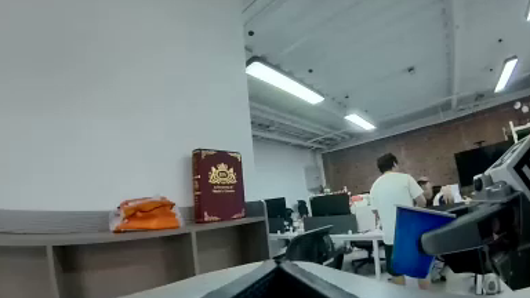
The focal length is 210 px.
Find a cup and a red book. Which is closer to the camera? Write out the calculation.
Cup: pixel (406, 243), depth ≈ 19.5 cm
Red book: pixel (217, 186), depth ≈ 62.1 cm
Depths: 19.5 < 62.1
Answer: cup
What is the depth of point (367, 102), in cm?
367.9
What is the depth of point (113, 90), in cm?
49.8
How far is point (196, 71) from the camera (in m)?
0.734
